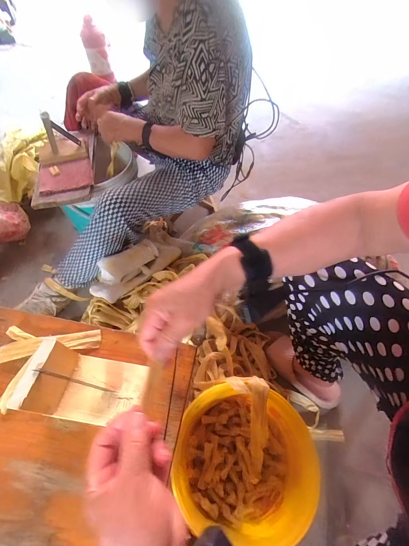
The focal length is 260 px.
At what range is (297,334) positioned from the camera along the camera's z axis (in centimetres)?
56.2

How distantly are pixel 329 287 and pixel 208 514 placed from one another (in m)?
0.49

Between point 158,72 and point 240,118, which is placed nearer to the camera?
point 158,72

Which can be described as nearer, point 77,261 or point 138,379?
point 138,379

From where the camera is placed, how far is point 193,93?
0.61 meters

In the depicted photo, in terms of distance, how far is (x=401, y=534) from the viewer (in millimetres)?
309

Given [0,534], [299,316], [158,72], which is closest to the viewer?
[0,534]

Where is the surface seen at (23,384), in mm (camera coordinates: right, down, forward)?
(-191, 117, 273)

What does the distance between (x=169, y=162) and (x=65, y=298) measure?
0.55 meters

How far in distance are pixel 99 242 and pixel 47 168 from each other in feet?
1.01

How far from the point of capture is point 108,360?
1.150ft

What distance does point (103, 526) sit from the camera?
19.4 cm

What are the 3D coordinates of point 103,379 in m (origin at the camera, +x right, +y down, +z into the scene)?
(-0.131, 0.138, 0.337)

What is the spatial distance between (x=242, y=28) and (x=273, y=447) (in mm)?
977

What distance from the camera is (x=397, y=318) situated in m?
0.37

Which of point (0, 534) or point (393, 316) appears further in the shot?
point (393, 316)

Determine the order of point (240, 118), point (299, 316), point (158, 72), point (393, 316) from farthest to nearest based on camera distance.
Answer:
point (240, 118)
point (158, 72)
point (299, 316)
point (393, 316)

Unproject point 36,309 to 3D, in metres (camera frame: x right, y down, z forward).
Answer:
(-0.506, 0.109, 0.779)

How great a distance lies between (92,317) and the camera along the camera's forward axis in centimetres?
76.7

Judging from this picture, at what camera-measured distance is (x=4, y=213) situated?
964mm

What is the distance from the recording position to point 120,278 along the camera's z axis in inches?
29.49

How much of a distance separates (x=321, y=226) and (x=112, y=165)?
27.86 inches

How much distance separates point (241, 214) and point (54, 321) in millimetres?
604
